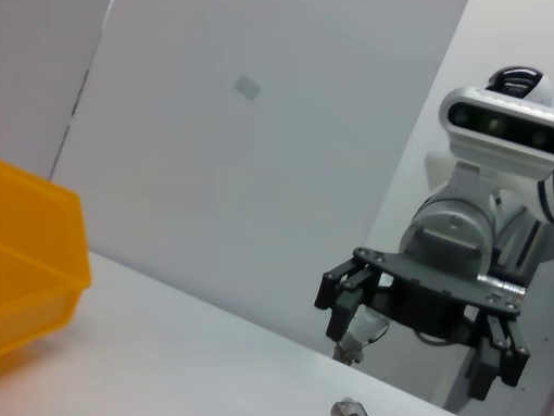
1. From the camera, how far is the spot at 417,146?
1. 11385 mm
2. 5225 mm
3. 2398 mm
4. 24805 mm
3. 2398 mm
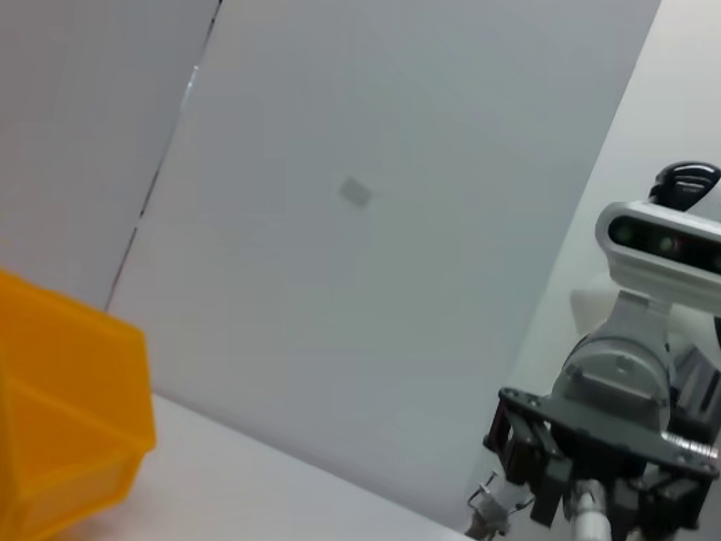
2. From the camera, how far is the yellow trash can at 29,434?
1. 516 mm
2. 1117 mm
1. 516 mm
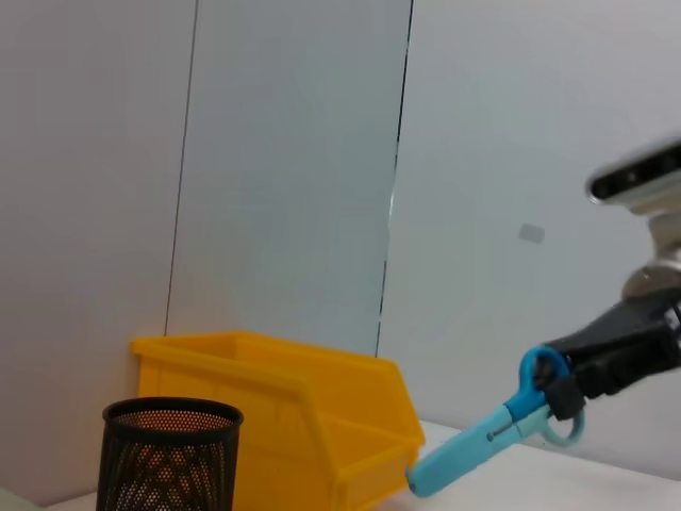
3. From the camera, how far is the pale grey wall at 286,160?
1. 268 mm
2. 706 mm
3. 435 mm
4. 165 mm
2. 706 mm
